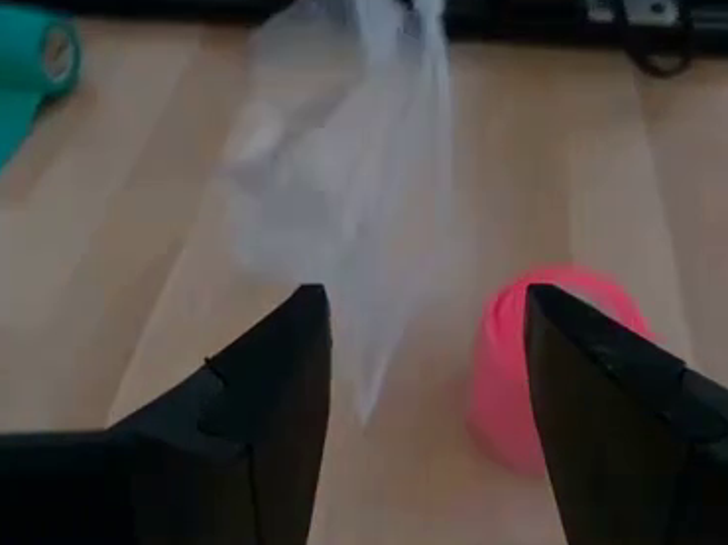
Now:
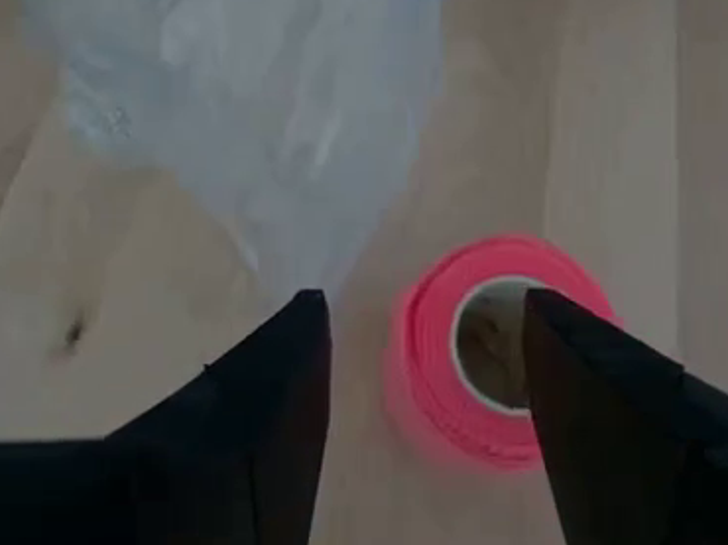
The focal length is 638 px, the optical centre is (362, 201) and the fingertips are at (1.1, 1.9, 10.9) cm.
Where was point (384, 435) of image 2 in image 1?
[469, 448]
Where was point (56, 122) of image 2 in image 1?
[197, 240]
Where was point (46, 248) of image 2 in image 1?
[192, 328]
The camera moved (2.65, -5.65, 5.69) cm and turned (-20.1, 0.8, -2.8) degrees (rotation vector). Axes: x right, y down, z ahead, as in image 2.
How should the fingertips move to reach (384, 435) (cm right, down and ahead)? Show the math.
In image 1: (469, 448)
Lens distortion: small
With the camera's turn undone = (469, 448) rotated by (20.1, -0.8, 2.8) degrees = (447, 217)
Disparity in y = 217 - 435 = -218 px
Pixels from centre = 217 - 201 = 16 px
Depth = (focal length * move down - pixels from centre * move ahead) / disparity = (638 * (-5.65) - 16 * 5.69) / (-218) = (-3604.7 - 91.04) / (-218) = -3695.74 / (-218) = 17.0 cm
Right of the camera = (x - centre x) * depth / focal length = (384 - 362) * 17.0 / 638 = 0.6 cm
Down from the camera = (y - centre y) * depth / focal length = (435 - 201) * 17.0 / 638 = 6.2 cm
From the fingertips = (right, down, depth) - fingertips = (0.6, 6.2, 17.0) - (1.1, 1.9, 10.9) = (-0.5, 4.3, 6.1) cm
Between the fingers? no
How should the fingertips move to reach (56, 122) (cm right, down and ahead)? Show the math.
In image 1: (197, 240)
Lens distortion: small
With the camera's turn undone = (197, 240) rotated by (20.1, -0.8, 2.8) degrees = (184, 2)
Disparity in x = 184 - 56 = 128 px
Pixels from centre = 184 - 362 = -178 px
Depth = (focal length * move right - pixels from centre * move ahead) / disparity = (638 * 2.65 - (-178) * 5.69) / 128 = (1690.7 - (-1012.82)) / 128 = 2703.52 / 128 = 21.1 cm
Right of the camera = (x - centre x) * depth / focal length = (56 - 362) * 21.1 / 638 = -10.1 cm
Down from the camera = (y - centre y) * depth / focal length = (122 - 201) * 21.1 / 638 = -2.6 cm
From the fingertips = (right, down, depth) - fingertips = (-10.1, -2.6, 21.1) - (1.1, 1.9, 10.9) = (-11.2, -4.5, 10.2) cm
Between the fingers? no
